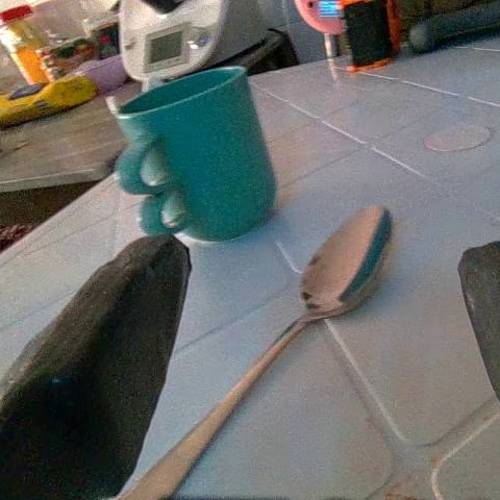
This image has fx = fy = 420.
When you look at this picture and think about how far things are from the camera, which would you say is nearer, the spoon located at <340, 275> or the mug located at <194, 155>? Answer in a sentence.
Comparing the spoon located at <340, 275> and the mug located at <194, 155>, the smaller distance from the camera belongs to the spoon.

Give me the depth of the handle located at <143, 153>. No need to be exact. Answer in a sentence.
The handle located at <143, 153> lies at roughly 21 centimeters from the camera.

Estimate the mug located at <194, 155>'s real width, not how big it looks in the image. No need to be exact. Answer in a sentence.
Edge to edge, the mug located at <194, 155> spans 9 centimeters.

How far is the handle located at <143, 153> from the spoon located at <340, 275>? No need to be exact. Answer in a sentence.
Measured point to point, the handle located at <143, 153> and the spoon located at <340, 275> are 12 centimeters apart.

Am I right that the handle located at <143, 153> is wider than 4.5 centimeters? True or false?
false

